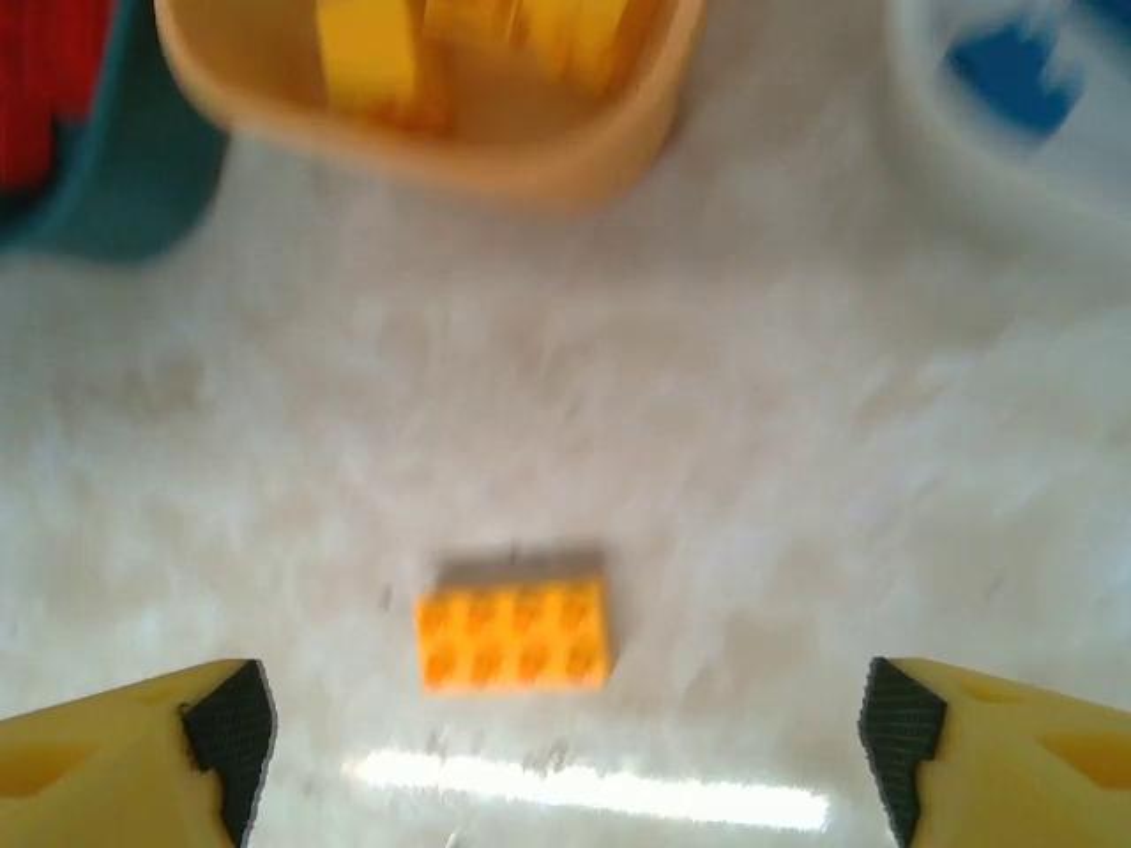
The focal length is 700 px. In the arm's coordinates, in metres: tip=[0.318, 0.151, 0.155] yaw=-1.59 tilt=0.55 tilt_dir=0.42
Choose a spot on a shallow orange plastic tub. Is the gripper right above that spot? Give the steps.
Shallow orange plastic tub: pixel (591, 154)
Going straight down, the gripper lands at: (674, 554)
Gap right in the image ≈ -0.013 m
Gap up in the image ≈ 0.109 m
Image right, in the arm's axes = (cos(yaw), sin(yaw)) = (cos(-1.59), sin(-1.59)) = (-0.019, -1.000)
Image up, in the arm's axes = (-sin(yaw), cos(yaw)) = (1.000, -0.019)
Move = gap right × image right + gap up × image up = -0.013 × (-0.019, -1.000) + 0.109 × (1.000, -0.019) = (0.109, 0.011) m
Target = tip + move = (0.318, 0.151) + (0.109, 0.011) = (0.427, 0.162) m
Length of the move = √(0.109² + 0.011²) = 0.110 m
Lined up (within 0.02 m)? 0.110 ≥ 0.02, so no
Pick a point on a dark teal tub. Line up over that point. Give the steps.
Dark teal tub: pixel (135, 181)
Going straight down, the gripper lands at: (674, 554)
Gap right in the image ≈ -0.171 m
Gap up in the image ≈ 0.124 m
Image right, in the arm's axes = (cos(yaw), sin(yaw)) = (cos(-1.59), sin(-1.59)) = (-0.019, -1.000)
Image up, in the arm's axes = (-sin(yaw), cos(yaw)) = (1.000, -0.019)
Move = gap right × image right + gap up × image up = -0.171 × (-0.019, -1.000) + 0.124 × (1.000, -0.019) = (0.127, 0.169) m
Target = tip + move = (0.318, 0.151) + (0.127, 0.169) = (0.445, 0.320) m
Length of the move = √(0.127² + 0.169²) = 0.211 m
Lined up to begin with (within 0.02 m)? 0.211 ≥ 0.02, so no
